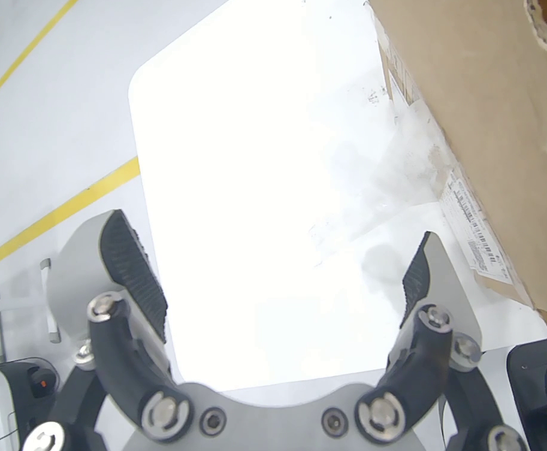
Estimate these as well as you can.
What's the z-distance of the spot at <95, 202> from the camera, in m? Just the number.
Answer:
1.468
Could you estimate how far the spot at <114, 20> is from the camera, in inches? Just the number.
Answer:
59.5
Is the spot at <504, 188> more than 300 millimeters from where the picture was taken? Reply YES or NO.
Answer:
NO
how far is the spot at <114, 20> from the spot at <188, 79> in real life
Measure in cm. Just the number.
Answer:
155.8
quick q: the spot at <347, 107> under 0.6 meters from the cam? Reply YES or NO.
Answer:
YES
